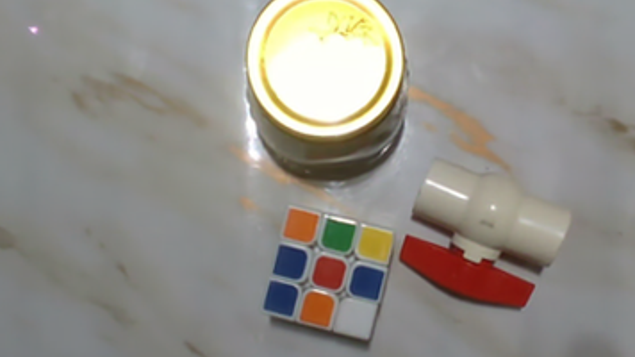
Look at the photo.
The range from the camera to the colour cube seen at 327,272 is 0.384 metres.
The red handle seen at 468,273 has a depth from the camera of 0.421 metres.
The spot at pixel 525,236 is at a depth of 0.404 metres.
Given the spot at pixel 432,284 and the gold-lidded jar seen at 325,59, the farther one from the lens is the spot at pixel 432,284.
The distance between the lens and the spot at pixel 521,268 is 0.435 metres.
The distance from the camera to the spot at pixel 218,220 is 0.444 metres.
